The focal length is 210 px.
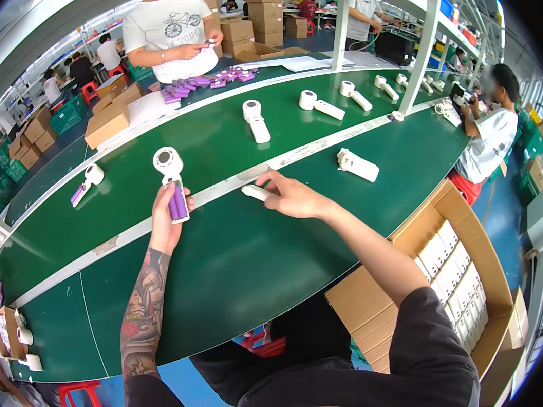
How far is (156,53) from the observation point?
0.59 metres

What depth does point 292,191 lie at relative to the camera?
14.30 inches

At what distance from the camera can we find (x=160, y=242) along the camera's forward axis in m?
0.35

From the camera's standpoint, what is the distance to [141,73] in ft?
8.64

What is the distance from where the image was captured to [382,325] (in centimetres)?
37.6

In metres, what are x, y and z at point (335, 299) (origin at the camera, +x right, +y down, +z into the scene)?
(0.154, 0.221, 0.434)

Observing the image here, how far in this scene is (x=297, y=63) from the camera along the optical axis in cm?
91.7

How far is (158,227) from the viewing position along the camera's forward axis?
1.153 ft

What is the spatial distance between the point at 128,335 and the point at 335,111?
2.747 ft

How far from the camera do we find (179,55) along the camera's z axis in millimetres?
626

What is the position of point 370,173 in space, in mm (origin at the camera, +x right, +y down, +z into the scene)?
(264, -79, 508)

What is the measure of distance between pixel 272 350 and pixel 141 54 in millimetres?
1211

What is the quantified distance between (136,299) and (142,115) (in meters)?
0.73

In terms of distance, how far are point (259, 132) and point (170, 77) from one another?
2.051 ft

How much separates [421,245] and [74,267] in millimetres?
1087

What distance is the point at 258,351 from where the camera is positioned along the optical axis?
0.53 metres

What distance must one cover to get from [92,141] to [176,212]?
61.8cm

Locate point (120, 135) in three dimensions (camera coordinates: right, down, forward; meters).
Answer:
(-0.592, -0.278, 0.634)
